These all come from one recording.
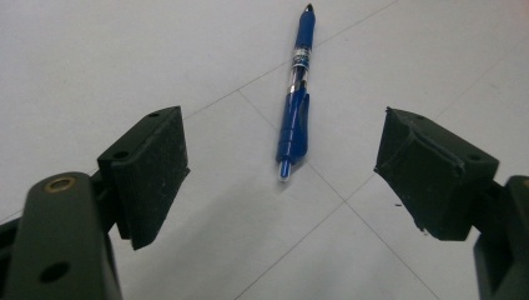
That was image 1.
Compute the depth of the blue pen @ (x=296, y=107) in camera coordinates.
Approx. 15.5cm
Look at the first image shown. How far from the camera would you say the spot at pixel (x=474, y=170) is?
Approx. 6.7cm
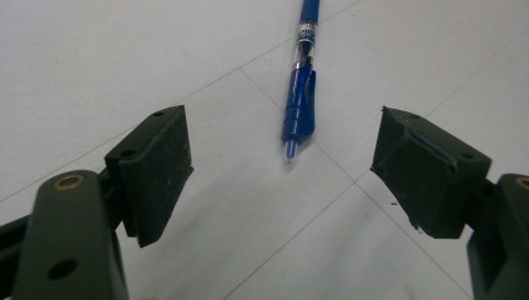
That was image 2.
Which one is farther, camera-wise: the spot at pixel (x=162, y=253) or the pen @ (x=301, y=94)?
The pen @ (x=301, y=94)
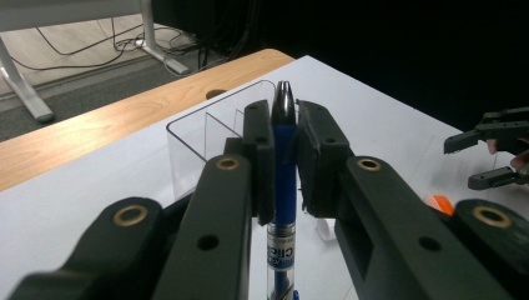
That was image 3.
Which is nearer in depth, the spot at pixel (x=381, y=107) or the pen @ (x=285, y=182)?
The pen @ (x=285, y=182)
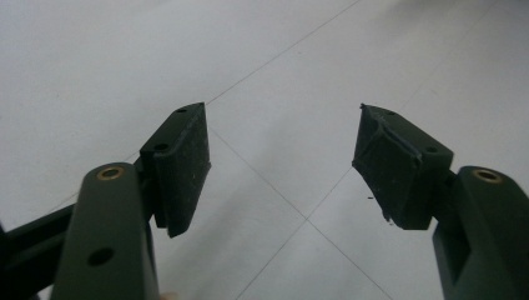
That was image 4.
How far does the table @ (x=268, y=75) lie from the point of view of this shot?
Approx. 19.2cm
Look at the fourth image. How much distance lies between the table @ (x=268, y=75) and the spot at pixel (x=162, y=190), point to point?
Approx. 13.3cm
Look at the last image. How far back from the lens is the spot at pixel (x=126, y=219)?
Approx. 6.2cm
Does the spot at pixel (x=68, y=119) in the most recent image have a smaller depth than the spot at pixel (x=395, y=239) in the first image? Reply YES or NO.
NO
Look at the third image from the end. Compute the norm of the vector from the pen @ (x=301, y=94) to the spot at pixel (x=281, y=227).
Approx. 6.8cm
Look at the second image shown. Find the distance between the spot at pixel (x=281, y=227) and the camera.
Approx. 12.1cm
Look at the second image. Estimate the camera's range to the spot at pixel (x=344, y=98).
Approx. 15.5cm
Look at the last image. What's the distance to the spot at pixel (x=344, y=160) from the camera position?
Approx. 16.6cm
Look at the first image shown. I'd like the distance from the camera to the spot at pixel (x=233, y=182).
Approx. 14.2cm
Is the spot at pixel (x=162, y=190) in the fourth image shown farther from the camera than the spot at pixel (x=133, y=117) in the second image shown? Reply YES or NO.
NO
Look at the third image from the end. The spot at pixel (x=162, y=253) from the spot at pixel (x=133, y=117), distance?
Approx. 7.2cm
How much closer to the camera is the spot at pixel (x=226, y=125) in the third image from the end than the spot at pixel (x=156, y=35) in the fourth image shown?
5.4cm
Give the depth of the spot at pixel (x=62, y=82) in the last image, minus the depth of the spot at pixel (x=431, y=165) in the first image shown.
9.3cm
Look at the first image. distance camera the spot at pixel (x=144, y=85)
Approx. 17.0cm
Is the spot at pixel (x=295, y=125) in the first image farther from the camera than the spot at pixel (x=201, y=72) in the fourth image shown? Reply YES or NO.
NO
